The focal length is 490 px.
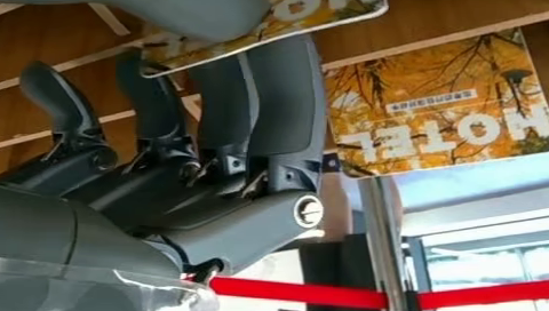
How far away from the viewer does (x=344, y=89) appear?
160 millimetres

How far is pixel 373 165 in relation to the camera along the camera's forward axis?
154mm

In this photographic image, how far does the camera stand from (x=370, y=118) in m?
0.155

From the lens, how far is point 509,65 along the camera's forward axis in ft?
0.439

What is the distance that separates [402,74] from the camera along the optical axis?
150 millimetres
